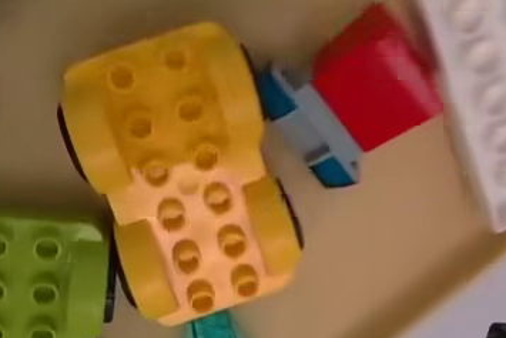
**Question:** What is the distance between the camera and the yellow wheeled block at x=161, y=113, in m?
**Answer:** 0.170 m

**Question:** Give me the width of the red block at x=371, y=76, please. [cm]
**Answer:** 3.1 cm

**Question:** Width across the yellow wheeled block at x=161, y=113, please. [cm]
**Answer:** 5.0 cm

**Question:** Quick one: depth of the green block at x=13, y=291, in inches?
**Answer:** 7.1 in

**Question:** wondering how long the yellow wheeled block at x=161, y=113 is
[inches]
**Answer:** 3.7 in

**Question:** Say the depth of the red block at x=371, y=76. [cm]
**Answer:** 17.4 cm

